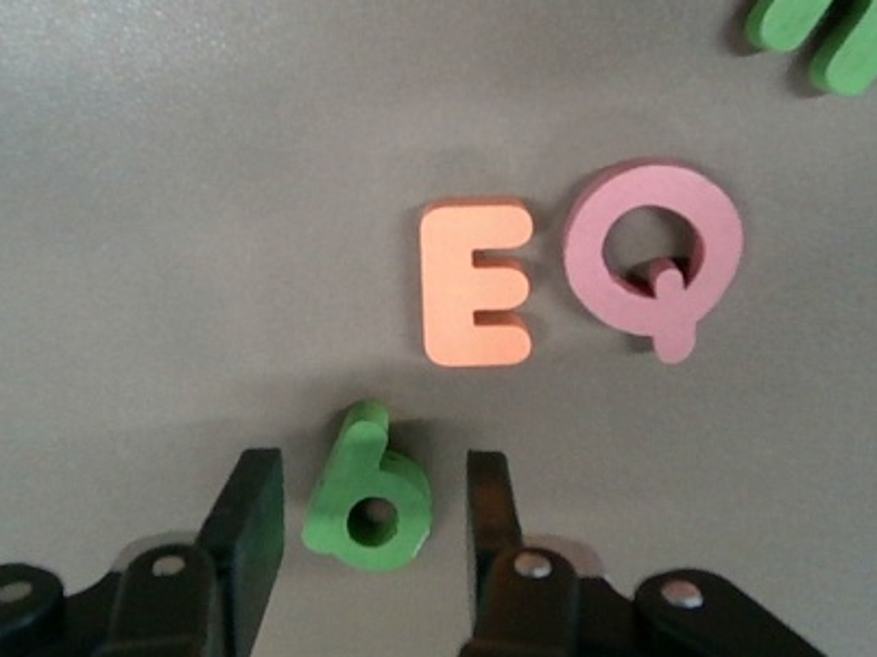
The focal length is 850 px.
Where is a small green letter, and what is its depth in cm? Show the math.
Pixel: (369, 496)
Edges: (324, 469), (433, 513)
Apparent size = sqrt((433 - 324)^2 + (513 - 469)^2) = 118 px
True size ≈ 2.4 cm
Distance from the camera = focal length * true size / apparent size = 850 * 2.4 / 118 = 17.3 cm
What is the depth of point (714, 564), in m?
0.182
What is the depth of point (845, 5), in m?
0.151
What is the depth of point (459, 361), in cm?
16.3
